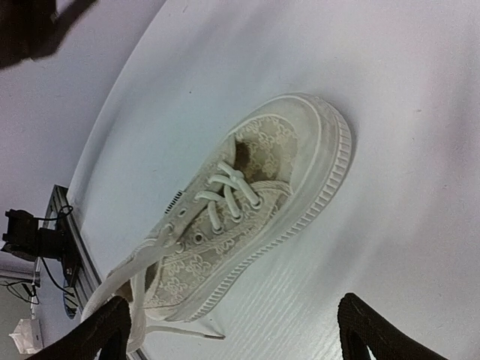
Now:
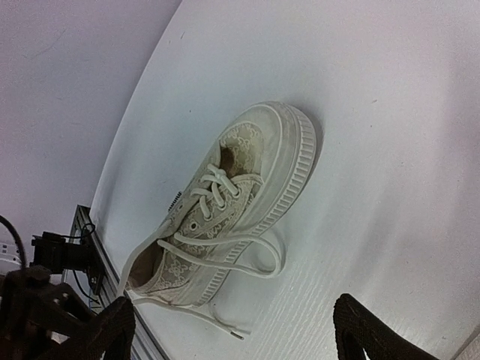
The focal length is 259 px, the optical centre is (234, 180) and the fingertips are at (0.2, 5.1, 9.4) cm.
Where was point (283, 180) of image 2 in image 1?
[315, 191]
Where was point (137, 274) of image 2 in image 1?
[126, 289]
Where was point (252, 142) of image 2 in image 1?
[277, 141]
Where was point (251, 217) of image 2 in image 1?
[272, 232]
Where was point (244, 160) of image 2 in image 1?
[263, 160]
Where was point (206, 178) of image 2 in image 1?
[217, 178]
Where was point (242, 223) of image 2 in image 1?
[261, 238]
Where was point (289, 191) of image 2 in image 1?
[317, 203]
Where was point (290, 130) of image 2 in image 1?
[330, 132]
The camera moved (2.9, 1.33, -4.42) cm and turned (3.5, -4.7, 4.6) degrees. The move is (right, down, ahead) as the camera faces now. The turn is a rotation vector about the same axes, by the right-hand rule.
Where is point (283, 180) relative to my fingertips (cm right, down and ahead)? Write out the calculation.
Same point in image 1: (315, 191)
Lens distortion: small
Corrected for the turn = (315, 191) rotated by (-3.5, 4.7, -4.6) degrees = (341, 200)
Parallax in x = 341 - 283 = 58 px
Pixels from centre = 341 - 234 = 107 px
Depth = (focal length · move right - pixels from centre · move ahead) / parallax = (259 · 2.9 - 107 · (-4.42)) / 58 = (751.1 - (-472.94)) / 58 = 1224.04 / 58 = 21.1 cm
Right of the camera = (x - centre x) · depth / focal length = (283 - 234) · 21.1 / 259 = 4.0 cm
Down from the camera = (y - centre y) · depth / focal length = (180 - 180) · 21.1 / 259 = 0.0 cm
From the fingertips = (right, down, depth) - fingertips = (4.0, 0.0, 21.1) - (0.2, 5.1, 9.4) = (3.8, -5.1, 11.7) cm
If I closed now, would that point be between the fingertips? no
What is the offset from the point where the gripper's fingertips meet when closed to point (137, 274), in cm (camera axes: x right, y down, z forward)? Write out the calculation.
Same point in image 1: (126, 289)
Lens distortion: too large to triangulate
Depth by eye ≈ 24.2 cm
Right of the camera ≈ -10.0 cm
Down from the camera ≈ 9.6 cm
From the fingertips = (right, down, depth) - fingertips = (-10.0, 9.6, 24.2) - (0.2, 5.1, 9.4) = (-10.2, 4.5, 14.8) cm
If I closed now, would that point be between the fingertips? no
